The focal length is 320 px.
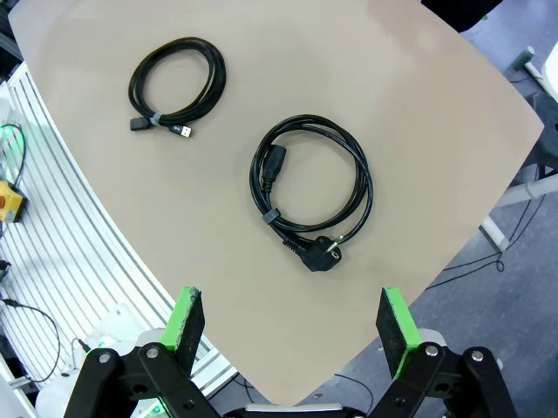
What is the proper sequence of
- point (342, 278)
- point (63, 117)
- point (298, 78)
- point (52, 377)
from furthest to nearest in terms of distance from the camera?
point (52, 377) → point (63, 117) → point (298, 78) → point (342, 278)

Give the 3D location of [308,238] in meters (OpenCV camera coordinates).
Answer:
(0.035, 0.022, 0.381)

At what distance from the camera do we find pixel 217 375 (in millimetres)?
521

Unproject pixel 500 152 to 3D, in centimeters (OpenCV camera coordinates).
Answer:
(32.2, -9.9, 37.3)

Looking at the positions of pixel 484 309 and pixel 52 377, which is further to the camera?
pixel 484 309

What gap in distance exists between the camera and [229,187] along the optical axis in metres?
0.399

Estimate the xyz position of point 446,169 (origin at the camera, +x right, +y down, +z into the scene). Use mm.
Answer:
(224, -68, 378)

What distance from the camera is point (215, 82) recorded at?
40.0 centimetres

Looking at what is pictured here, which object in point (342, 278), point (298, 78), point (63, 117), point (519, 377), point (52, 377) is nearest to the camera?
point (342, 278)

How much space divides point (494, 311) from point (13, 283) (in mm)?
1741

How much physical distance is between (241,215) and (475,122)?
360 millimetres

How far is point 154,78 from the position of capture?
42.5cm

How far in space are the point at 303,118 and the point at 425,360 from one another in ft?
1.111

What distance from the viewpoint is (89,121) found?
1.408 feet

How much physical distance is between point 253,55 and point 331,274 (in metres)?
0.326

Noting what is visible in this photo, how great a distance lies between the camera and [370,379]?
1.200 metres

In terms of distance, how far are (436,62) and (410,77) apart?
59 mm

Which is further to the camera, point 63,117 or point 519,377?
point 519,377

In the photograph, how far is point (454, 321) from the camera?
114.2cm

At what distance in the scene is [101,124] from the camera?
0.426 metres

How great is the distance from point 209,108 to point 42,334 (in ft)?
2.143

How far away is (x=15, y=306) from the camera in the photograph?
22.46 inches

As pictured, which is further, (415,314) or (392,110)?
(415,314)
